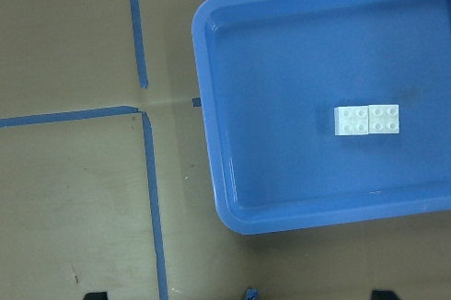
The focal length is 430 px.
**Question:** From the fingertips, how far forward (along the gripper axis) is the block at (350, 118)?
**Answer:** 12.7in ahead.

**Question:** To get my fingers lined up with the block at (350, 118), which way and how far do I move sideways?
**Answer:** From here, 5.6in to the right.

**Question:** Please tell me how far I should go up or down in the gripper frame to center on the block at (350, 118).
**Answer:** 1.9in up in the wrist view.

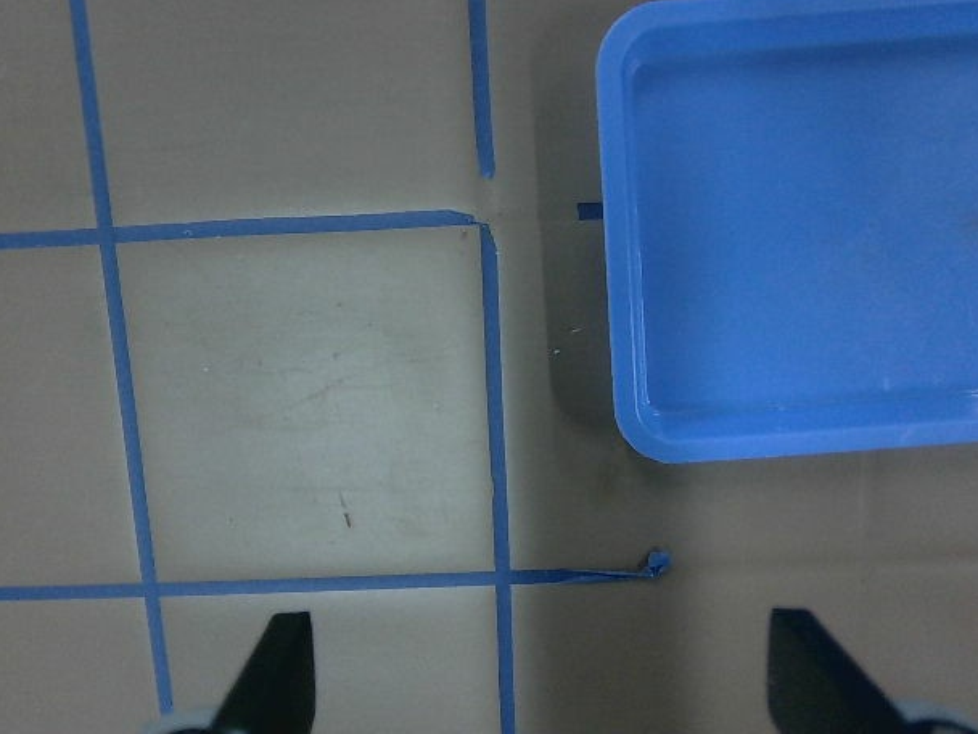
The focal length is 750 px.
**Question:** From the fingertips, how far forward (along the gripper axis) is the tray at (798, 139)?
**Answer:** 12.3in ahead.

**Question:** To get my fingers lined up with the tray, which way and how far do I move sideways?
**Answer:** From here, 6.9in to the right.

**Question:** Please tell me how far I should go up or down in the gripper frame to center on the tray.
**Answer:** 6.0in up in the wrist view.

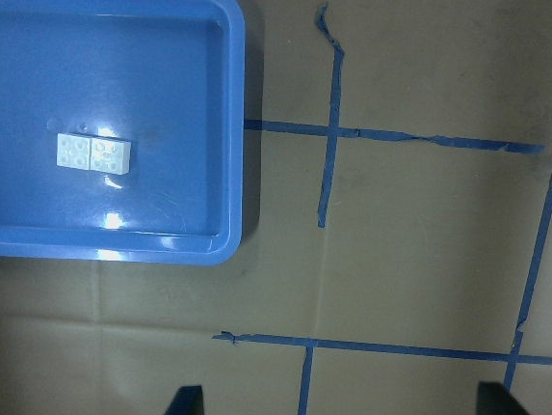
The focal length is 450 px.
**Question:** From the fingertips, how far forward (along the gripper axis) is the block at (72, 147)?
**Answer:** 11.7in ahead.

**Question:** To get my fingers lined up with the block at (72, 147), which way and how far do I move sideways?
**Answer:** From here, 9.6in to the left.

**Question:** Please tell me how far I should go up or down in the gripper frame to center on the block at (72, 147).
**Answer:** 4.3in up in the wrist view.

